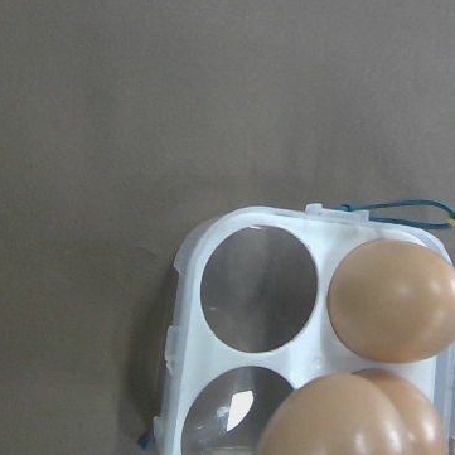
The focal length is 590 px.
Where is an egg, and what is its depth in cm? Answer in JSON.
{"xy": [396, 296], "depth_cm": 19.1}
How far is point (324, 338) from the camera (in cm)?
20.4
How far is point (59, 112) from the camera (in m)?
0.205
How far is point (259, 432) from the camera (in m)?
0.200
